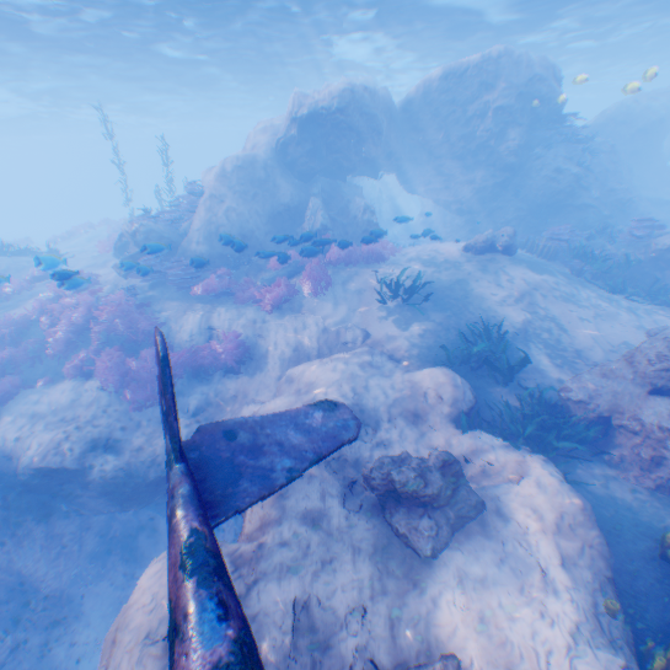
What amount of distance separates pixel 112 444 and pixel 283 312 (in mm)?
6280

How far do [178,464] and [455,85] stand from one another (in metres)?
20.4

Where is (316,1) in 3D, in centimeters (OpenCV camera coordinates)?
(-88, -1557, 1794)

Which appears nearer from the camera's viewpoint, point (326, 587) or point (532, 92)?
point (326, 587)

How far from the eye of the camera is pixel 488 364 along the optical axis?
9.17 metres

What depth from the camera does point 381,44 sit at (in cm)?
2542

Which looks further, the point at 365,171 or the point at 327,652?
the point at 365,171

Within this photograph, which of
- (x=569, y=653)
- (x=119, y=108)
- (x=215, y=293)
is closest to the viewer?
(x=569, y=653)

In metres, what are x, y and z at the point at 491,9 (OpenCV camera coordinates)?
(8.29, -17.37, 20.78)

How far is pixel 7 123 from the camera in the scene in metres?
43.2

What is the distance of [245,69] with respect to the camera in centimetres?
2863

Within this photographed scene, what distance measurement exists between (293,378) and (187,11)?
18.8m

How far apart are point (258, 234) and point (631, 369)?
13.3 m

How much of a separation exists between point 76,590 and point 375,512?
11.2 meters

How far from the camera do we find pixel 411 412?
28.6 ft

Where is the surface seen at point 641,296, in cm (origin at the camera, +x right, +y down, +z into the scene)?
(1064, -134, 1405)

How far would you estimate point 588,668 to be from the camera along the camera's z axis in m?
4.11

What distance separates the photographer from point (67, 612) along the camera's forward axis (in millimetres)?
11299

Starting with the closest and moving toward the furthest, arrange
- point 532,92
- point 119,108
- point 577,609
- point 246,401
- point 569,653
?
1. point 569,653
2. point 577,609
3. point 246,401
4. point 532,92
5. point 119,108

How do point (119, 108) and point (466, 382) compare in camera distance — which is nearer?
point (466, 382)

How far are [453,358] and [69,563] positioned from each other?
40.0 ft

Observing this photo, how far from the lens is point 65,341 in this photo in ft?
43.2

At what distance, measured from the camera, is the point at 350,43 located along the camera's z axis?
2461 cm
